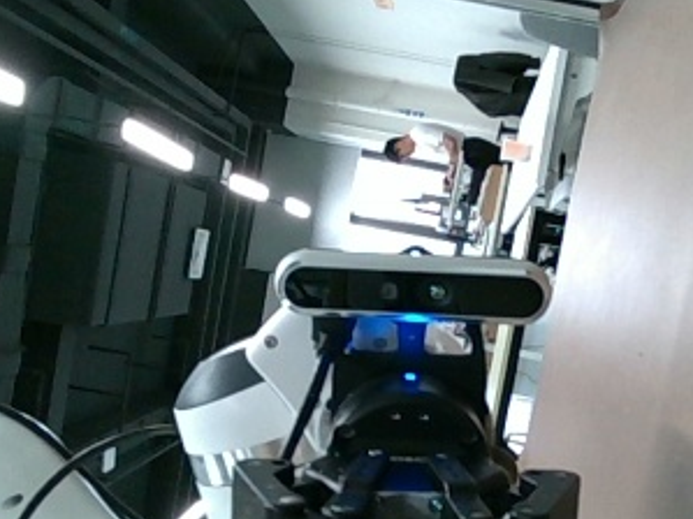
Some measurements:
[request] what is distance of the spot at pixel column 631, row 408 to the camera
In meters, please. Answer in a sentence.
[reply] From the viewpoint of this photo, the spot at pixel column 631, row 408 is 0.700 meters away.
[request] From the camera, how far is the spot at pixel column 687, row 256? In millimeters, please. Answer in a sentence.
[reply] The spot at pixel column 687, row 256 lies at roughly 626 millimeters from the camera.
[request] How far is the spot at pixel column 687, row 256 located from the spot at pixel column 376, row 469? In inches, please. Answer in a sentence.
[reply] The spot at pixel column 376, row 469 lies at a distance from the spot at pixel column 687, row 256 of about 16.3 inches.
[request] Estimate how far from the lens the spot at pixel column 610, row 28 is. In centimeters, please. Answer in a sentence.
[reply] Relative to the camera, the spot at pixel column 610, row 28 sits at a depth of 134.4 centimeters.
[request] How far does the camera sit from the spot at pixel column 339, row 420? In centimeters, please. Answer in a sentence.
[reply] Along the camera's viewing axis, the spot at pixel column 339, row 420 is 32.2 centimeters out.
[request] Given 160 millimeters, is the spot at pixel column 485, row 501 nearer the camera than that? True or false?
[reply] False
